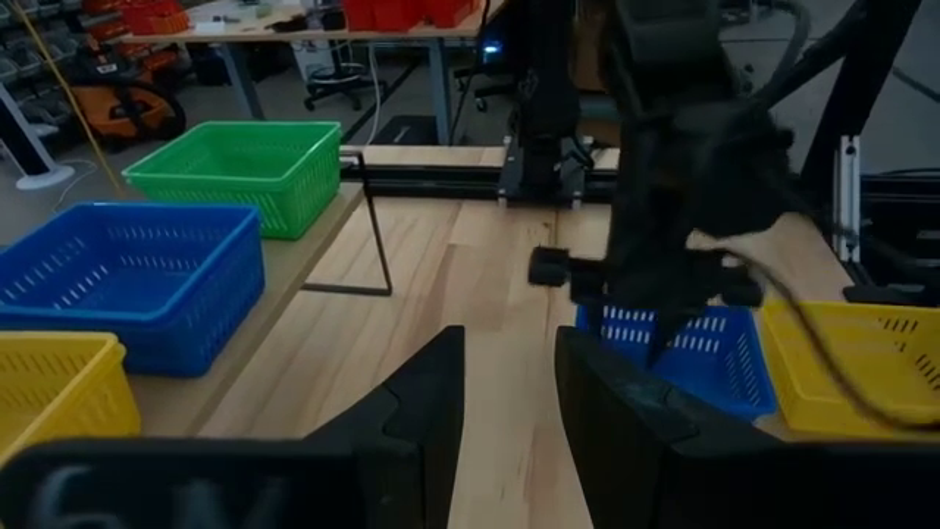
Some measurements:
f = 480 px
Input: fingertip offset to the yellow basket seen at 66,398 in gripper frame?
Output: 18.0 centimeters to the left, then 6.2 centimeters down, then 6.8 centimeters forward
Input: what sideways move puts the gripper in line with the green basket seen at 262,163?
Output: 21.6 centimeters to the left
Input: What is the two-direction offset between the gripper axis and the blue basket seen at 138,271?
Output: 26.7 centimeters to the left, then 6.9 centimeters down
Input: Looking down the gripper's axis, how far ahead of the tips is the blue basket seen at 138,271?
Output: 24.2 centimeters
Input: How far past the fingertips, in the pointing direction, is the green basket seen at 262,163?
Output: 37.0 centimeters
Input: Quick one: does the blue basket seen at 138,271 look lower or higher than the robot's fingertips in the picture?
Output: higher
